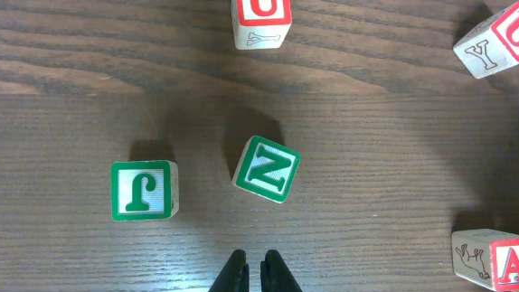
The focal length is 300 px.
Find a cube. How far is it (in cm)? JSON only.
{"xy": [269, 162], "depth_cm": 15.8}
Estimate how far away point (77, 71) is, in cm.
17.7
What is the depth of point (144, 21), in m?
0.183
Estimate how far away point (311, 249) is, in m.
0.189
